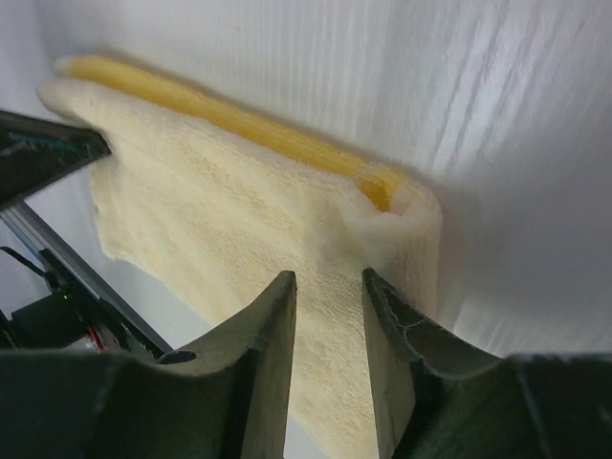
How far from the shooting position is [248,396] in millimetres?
62

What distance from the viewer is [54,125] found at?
8.92 inches

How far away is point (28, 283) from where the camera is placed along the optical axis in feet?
2.341

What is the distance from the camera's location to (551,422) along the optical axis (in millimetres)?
30

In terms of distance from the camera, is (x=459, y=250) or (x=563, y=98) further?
(x=459, y=250)

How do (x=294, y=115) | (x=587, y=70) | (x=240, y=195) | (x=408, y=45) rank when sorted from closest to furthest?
(x=587, y=70)
(x=408, y=45)
(x=294, y=115)
(x=240, y=195)

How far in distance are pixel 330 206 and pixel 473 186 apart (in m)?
0.046

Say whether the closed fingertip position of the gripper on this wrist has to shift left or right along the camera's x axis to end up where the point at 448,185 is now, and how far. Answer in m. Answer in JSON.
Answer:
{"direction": "right", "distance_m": 0.032}

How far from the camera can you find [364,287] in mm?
130

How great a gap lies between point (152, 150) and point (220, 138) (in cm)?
5.5

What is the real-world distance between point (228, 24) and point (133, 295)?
281 mm

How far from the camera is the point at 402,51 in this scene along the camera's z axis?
109 millimetres

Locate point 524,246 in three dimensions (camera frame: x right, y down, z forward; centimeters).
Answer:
(5.9, 0.4, 10.7)

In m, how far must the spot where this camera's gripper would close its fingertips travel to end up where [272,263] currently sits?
0.034

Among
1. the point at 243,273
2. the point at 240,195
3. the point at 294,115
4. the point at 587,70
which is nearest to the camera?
the point at 587,70

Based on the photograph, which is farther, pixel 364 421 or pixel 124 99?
pixel 124 99

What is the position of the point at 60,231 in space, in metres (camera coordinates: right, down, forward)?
(-0.259, 0.003, 0.454)

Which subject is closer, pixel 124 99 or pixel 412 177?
pixel 412 177

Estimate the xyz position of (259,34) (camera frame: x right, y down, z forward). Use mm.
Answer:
(-16, -66, 142)

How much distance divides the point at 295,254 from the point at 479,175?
7.9cm

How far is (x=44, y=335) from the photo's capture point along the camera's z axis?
0.463 m

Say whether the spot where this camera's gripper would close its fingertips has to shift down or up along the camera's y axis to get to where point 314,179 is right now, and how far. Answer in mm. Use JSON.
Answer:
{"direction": "up", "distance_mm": 34}

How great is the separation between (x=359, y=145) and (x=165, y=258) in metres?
0.155

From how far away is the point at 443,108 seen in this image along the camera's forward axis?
0.352 feet

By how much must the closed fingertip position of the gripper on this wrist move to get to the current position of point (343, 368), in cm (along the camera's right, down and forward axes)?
(0.7, 4.0, 2.0)

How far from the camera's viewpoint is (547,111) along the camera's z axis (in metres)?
0.090

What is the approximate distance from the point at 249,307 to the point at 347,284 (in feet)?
0.170
